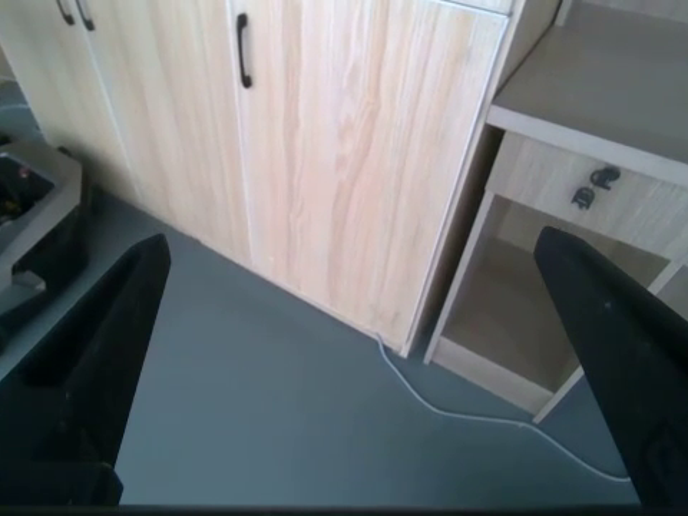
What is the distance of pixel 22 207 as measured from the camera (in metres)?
1.108

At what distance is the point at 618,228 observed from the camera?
69.6cm

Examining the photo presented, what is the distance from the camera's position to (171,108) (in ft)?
3.145

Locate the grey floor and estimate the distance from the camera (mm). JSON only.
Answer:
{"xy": [280, 387], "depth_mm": 1071}

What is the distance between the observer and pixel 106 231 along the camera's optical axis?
1.275 meters

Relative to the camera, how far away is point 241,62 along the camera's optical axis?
78.9cm

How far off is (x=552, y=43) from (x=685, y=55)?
0.200m

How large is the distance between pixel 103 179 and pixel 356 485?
1.028 m

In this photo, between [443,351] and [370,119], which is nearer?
[370,119]

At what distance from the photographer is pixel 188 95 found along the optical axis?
91.2 cm

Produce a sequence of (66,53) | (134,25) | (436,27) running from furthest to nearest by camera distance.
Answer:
(66,53)
(134,25)
(436,27)

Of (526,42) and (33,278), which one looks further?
(33,278)

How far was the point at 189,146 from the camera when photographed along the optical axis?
1.006 meters

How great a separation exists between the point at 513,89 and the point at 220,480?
883 millimetres

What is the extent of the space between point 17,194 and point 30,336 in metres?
0.354

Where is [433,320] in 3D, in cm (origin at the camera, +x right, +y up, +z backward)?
(20.1, -14.6, -110.6)

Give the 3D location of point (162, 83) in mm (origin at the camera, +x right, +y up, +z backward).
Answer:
(-366, 348, -925)

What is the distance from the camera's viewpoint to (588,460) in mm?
1037
